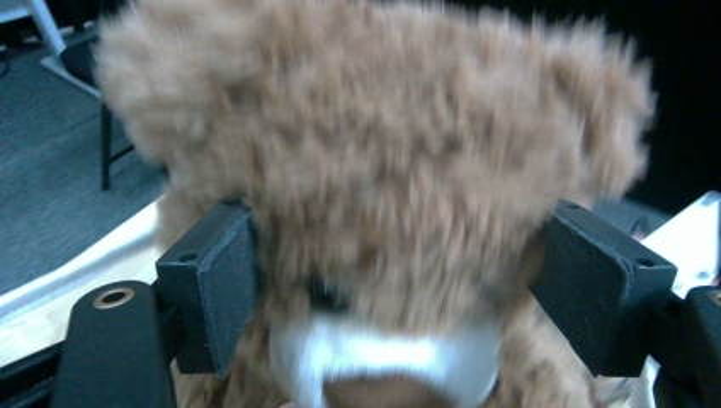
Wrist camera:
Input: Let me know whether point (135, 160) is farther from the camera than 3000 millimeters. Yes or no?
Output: No.
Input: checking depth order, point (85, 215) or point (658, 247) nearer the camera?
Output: Point (658, 247) is the nearer one.
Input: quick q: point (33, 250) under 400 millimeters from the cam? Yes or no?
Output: No.
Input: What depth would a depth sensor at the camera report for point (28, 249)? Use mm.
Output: About 1001 millimeters from the camera.
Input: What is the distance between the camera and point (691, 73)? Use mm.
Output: About 1010 millimeters from the camera.
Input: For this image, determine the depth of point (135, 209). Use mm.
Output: Point (135, 209) sits about 1130 millimeters away.
